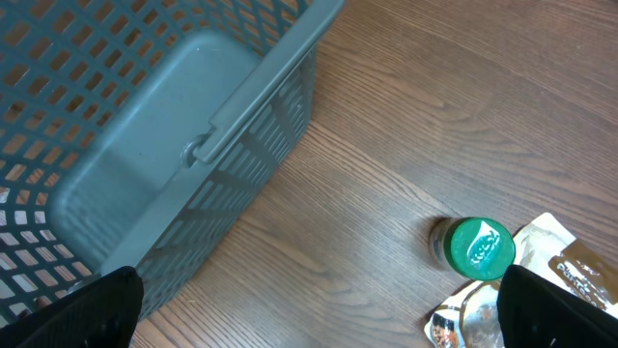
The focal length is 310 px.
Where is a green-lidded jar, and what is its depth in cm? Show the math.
Pixel: (470, 241)
Endpoints: (472, 217), (472, 278)
Apparent span = 278 - 217 = 61 px
Actual span ≈ 6.2 cm
Depth = focal length · actual span / apparent span = 310 · 6.2 / 61 = 31.5 cm
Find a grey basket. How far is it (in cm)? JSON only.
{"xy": [157, 90], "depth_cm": 44.4}
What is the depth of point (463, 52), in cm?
45.0
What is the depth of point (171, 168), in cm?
42.5
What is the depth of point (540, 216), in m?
0.402
